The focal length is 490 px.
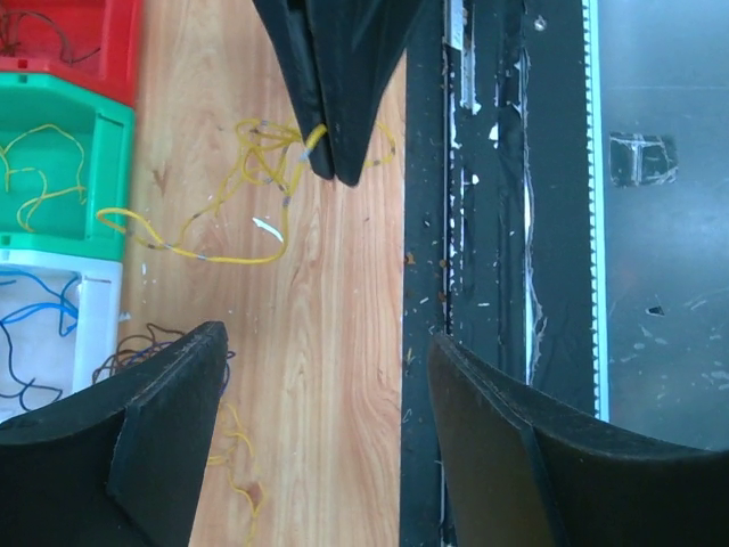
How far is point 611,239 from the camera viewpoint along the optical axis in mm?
423

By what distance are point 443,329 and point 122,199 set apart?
0.273m

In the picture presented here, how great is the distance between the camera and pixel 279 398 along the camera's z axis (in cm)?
38.7

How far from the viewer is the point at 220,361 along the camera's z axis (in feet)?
0.459

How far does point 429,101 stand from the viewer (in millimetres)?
427

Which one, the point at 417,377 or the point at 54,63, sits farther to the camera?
the point at 417,377

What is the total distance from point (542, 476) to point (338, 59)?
0.099 metres

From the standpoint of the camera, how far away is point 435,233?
415mm

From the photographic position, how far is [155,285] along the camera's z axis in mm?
387

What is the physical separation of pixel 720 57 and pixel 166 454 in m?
0.544

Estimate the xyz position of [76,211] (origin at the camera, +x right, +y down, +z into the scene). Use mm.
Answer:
(-236, -51, 384)

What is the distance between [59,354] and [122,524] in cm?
35.8

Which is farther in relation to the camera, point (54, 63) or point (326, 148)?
point (54, 63)

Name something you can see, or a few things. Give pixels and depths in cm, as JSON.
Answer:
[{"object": "red bin", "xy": [121, 46], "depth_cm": 36.6}, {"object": "green bin", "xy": [109, 171], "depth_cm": 35.5}]

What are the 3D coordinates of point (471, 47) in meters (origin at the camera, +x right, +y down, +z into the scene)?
(0.092, -0.196, 0.435)

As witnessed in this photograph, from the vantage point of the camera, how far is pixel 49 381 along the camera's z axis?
1.195 feet

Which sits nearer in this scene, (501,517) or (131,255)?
(501,517)

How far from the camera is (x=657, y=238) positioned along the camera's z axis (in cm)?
42.6
